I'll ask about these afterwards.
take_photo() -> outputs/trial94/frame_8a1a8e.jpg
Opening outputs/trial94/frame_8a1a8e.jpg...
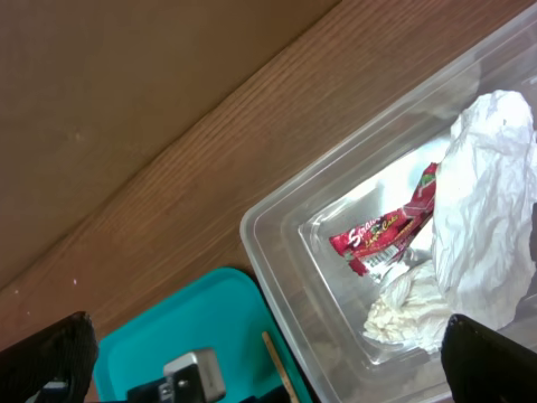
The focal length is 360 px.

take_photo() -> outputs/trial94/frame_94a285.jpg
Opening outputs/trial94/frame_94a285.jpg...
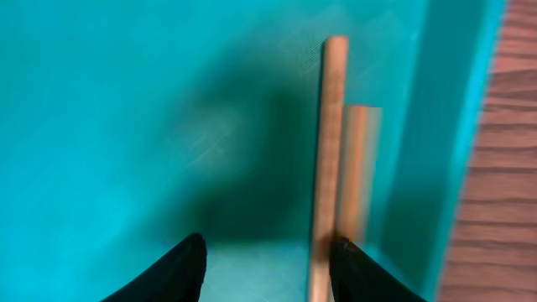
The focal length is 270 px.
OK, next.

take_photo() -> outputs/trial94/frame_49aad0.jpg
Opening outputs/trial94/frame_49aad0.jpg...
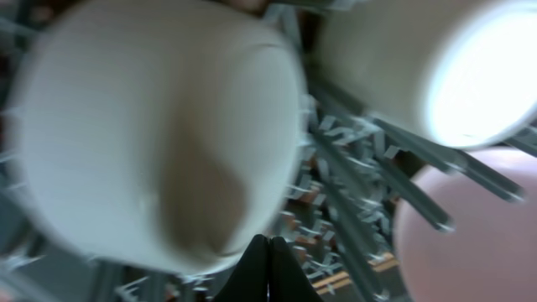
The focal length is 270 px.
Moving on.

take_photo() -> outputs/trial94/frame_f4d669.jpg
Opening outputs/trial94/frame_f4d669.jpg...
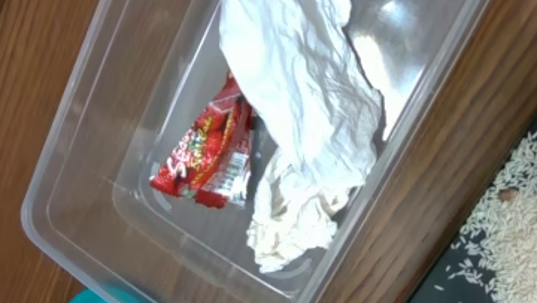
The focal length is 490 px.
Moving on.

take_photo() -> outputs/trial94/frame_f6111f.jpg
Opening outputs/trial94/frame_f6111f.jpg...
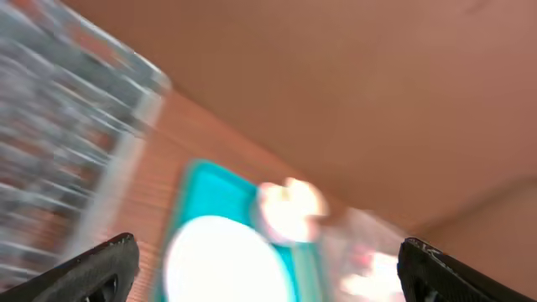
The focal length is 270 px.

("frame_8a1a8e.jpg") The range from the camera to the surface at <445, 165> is twenty-nine centimetres.
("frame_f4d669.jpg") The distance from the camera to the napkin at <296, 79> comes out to twenty-nine centimetres.
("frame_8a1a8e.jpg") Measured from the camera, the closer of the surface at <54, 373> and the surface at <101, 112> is the surface at <54, 373>.
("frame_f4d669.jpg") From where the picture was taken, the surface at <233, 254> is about thirty-eight centimetres away.
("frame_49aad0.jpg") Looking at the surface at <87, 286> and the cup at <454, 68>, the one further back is the surface at <87, 286>.
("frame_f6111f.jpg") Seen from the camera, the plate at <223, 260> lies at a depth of thirty-nine centimetres.
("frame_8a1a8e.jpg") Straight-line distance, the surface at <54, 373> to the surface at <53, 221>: fifty-five centimetres.
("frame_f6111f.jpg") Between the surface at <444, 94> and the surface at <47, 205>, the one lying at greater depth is the surface at <444, 94>.
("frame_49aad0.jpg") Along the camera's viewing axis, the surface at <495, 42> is nine centimetres out.
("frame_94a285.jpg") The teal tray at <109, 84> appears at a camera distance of ten centimetres.
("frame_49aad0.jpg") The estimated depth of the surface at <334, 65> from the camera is fourteen centimetres.
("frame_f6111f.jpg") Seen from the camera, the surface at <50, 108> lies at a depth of thirty-four centimetres.
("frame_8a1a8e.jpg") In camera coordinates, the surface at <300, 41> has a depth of forty-two centimetres.
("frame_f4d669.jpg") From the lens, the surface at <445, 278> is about thirty-three centimetres away.
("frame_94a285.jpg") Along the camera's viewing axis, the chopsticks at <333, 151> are nine centimetres out.
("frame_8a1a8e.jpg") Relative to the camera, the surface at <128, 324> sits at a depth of fifty centimetres.
